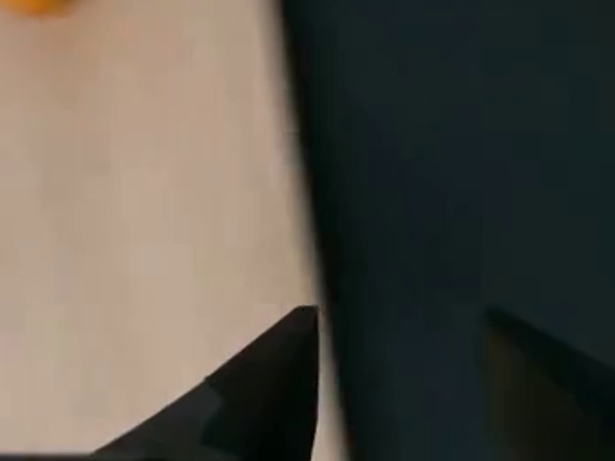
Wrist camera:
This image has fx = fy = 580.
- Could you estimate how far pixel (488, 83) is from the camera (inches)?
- 8.2 inches
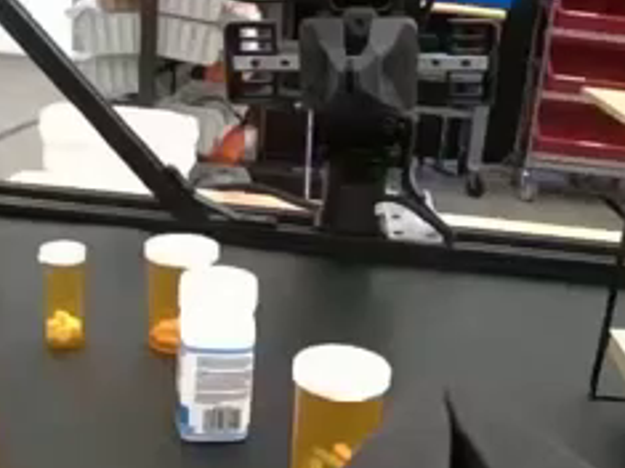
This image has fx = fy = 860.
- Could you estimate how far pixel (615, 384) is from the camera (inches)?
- 21.5 inches
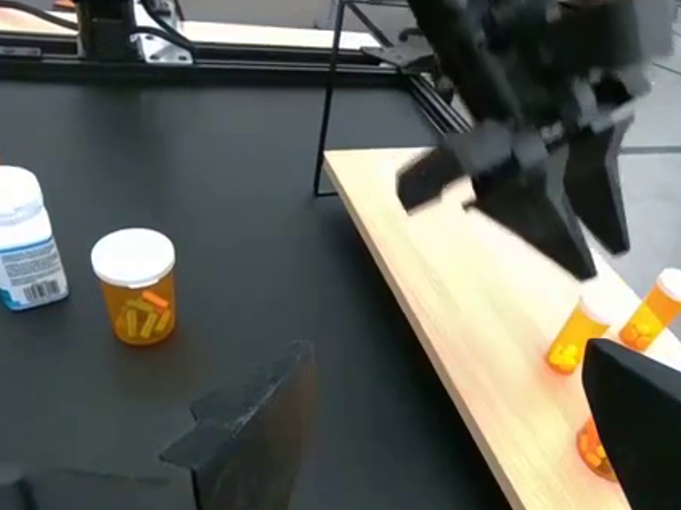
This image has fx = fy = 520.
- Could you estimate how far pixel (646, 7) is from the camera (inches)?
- 8.1 inches
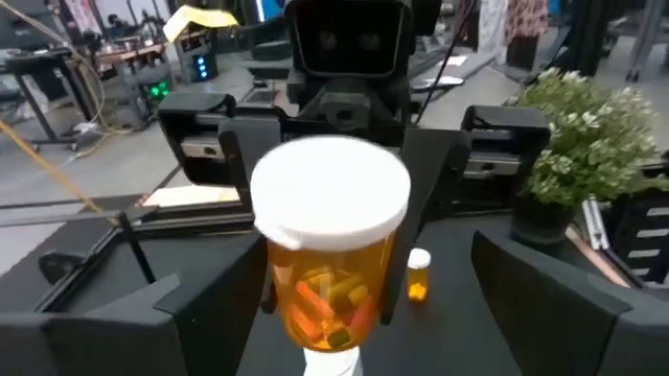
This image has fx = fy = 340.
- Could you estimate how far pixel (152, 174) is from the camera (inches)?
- 115.7 inches
